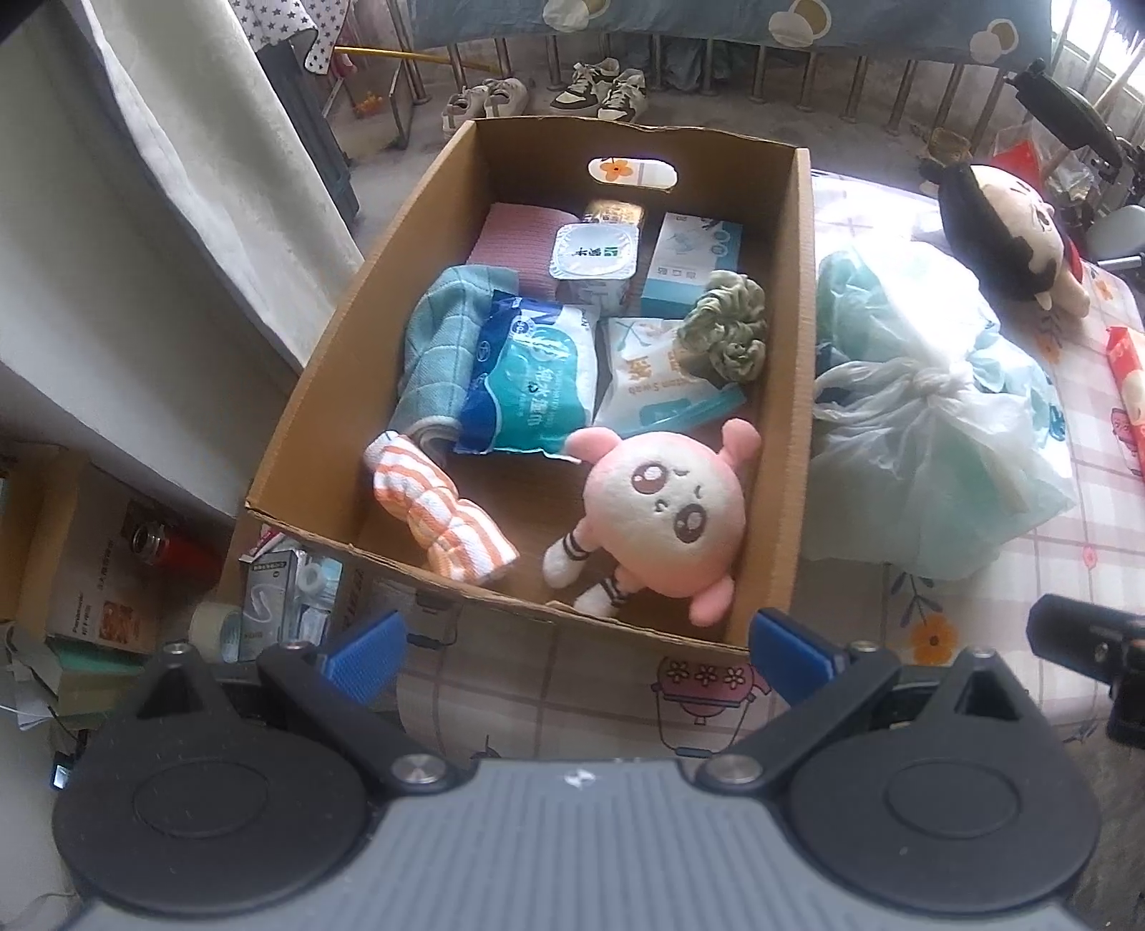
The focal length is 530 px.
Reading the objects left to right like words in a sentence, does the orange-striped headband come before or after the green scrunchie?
before
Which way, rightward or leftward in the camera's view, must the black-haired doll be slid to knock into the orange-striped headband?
leftward
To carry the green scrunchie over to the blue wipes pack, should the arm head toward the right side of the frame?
no
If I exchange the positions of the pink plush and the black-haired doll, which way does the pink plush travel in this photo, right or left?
right
